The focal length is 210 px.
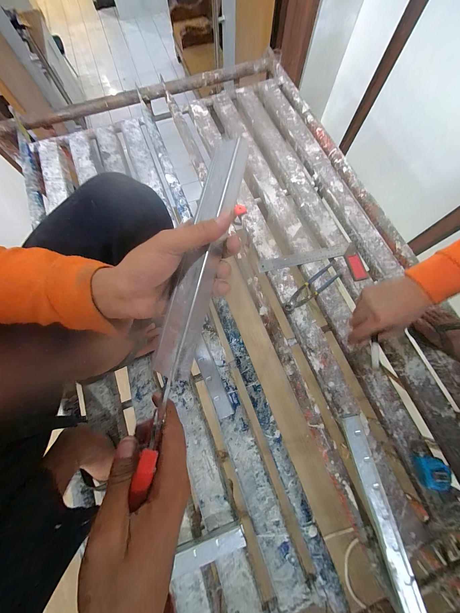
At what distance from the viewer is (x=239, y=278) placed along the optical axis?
7.717ft

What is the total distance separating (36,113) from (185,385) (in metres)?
1.182

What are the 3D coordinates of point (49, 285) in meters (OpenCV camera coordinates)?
(-0.182, -0.021, 0.213)

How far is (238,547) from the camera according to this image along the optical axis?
1.472ft

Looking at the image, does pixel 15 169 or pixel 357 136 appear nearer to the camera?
pixel 15 169

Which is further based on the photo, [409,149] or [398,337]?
[409,149]

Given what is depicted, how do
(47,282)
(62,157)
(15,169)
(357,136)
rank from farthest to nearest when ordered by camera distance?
(357,136)
(15,169)
(62,157)
(47,282)

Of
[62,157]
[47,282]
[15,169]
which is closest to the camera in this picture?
[47,282]

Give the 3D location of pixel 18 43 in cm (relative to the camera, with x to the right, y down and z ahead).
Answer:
(-138.6, -172.8, 138.6)

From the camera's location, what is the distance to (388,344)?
1.887ft

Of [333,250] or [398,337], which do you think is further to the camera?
[333,250]

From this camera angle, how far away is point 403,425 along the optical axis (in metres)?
0.515

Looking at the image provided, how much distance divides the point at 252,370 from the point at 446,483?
0.463m

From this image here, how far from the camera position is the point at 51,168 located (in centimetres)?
74.9

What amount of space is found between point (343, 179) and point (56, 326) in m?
0.982

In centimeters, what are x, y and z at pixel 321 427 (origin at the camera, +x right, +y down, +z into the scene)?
(22.4, 29.8, 51.9)

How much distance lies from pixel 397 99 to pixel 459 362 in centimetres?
159.7

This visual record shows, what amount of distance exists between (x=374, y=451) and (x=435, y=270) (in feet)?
1.425

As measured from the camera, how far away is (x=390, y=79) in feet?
4.023

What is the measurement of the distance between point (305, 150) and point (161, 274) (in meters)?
0.837

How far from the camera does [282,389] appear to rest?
2.063m

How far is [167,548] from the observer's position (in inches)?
6.70

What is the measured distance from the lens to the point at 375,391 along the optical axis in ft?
1.767
